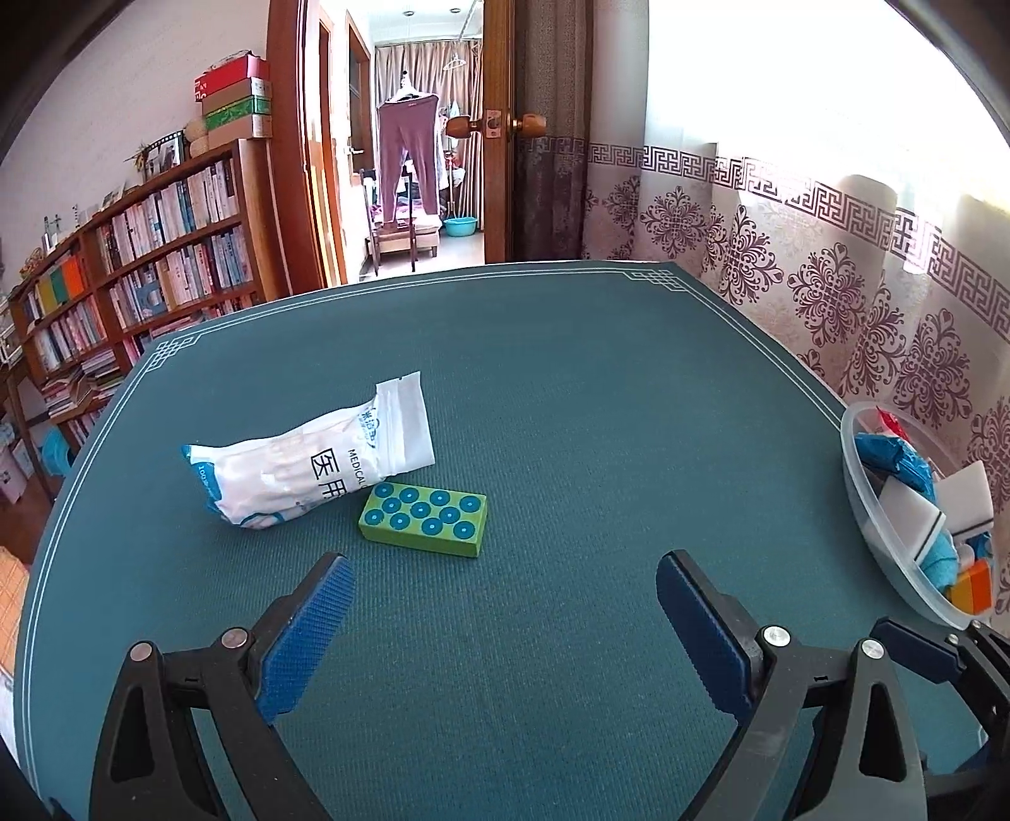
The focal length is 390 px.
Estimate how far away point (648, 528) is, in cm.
19.5
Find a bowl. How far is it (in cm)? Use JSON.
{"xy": [457, 226], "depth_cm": 343.7}
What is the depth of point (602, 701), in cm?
13.2
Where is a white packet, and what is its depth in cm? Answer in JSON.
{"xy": [261, 483], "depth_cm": 15.8}
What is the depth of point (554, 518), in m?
0.20
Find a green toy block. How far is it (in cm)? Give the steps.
Position in the image: (415, 517)
Edges: (417, 549), (427, 488)
Span in pixels = √((427 - 417)² + (549 - 488)²) = 62 px
Real span ≈ 3.1 cm
Depth = focal length × real span / span in pixels = 390 × 3.1 / 62 = 19.5 cm
